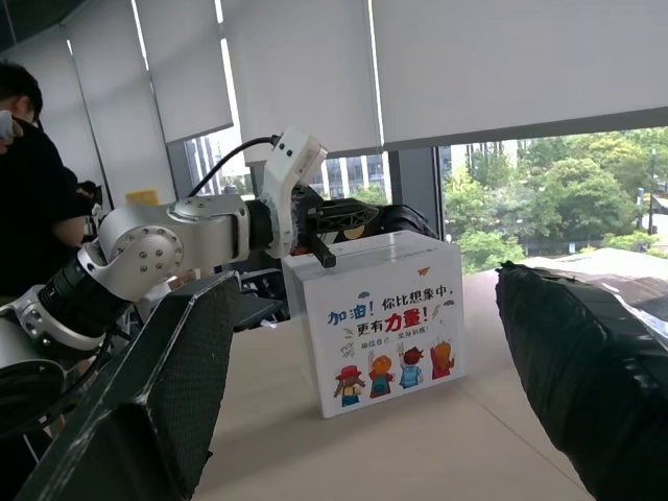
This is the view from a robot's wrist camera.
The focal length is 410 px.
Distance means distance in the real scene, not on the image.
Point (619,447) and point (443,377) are 363 mm apart.
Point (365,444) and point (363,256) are 167 mm apart.
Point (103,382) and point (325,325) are 313 mm apart.
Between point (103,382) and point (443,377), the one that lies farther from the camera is point (443,377).
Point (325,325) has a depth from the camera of 369 mm.
